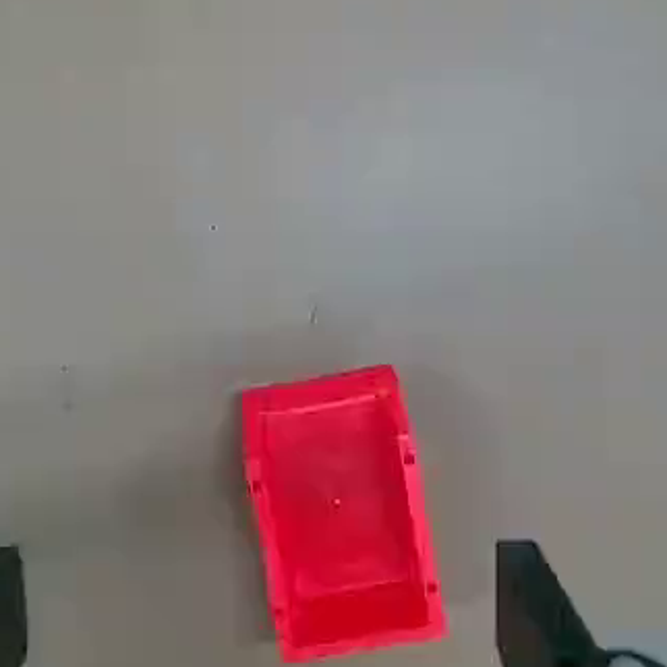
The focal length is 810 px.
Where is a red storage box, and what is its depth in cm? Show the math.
Position in the image: (330, 446)
Opposite edges: (316, 379), (364, 649)
Size in pixels = sqrt((364 - 316)**2 + (649 - 379)**2) = 274 px
True size ~ 18.7 cm
Depth = focal length * true size / size in pixels = 810 * 18.7 / 274 = 55.3 cm
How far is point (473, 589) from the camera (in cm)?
60.9
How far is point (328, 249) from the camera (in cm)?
60.2
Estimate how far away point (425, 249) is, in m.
0.602
